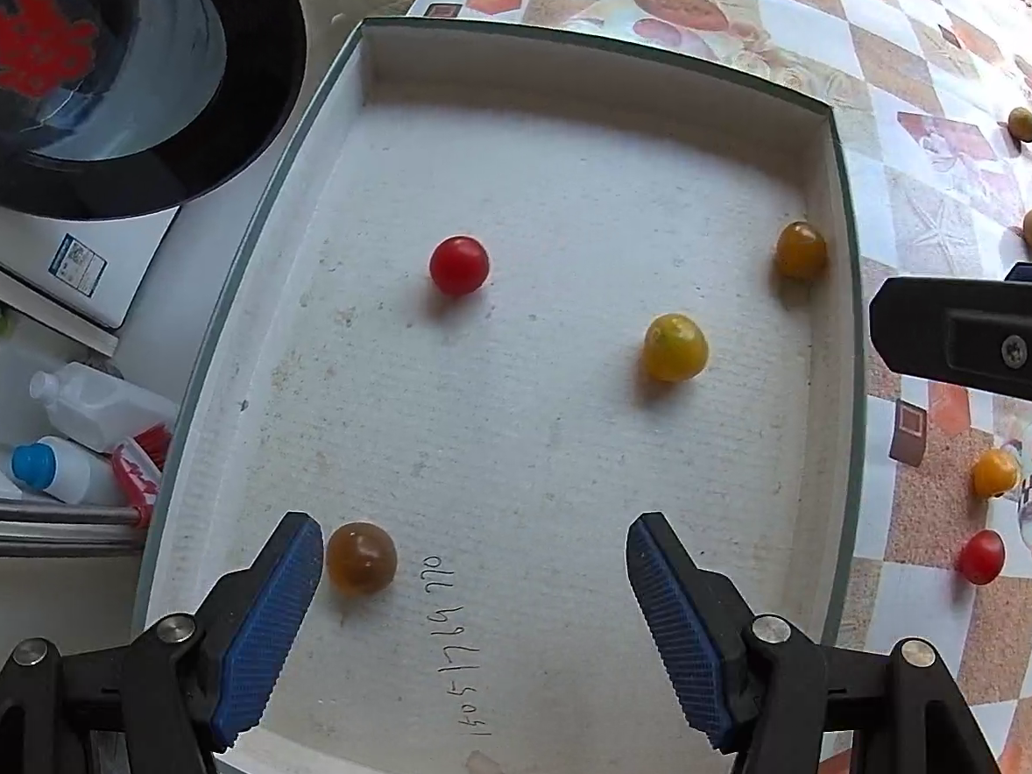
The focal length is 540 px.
Does a push to the right in the image carry the brown tomato seen at (x=362, y=557) away from or toward the yellow tomato seen at (x=675, y=348)?
toward
In this frame rotated by 180 degrees, is the brown tomato seen at (x=362, y=557) to the left or right of the orange tomato seen at (x=800, y=250)?
right
In a per-half count of items, which half's total, right or left, does the white tray seen at (x=842, y=237) not add to?
left
If a vertical line swept across the image from left to right, which would it hit last: the yellow tomato seen at (x=675, y=348) or the red tomato seen at (x=458, y=265)?
the yellow tomato
If fog creeps into the image from the bottom edge, which of the brown tomato seen at (x=362, y=557) or the red tomato seen at (x=458, y=265) is swallowed first?
the brown tomato
Should I tell a person facing the camera to turn to their right from the red tomato seen at (x=458, y=265) to find the orange tomato seen at (x=800, y=250)?
no
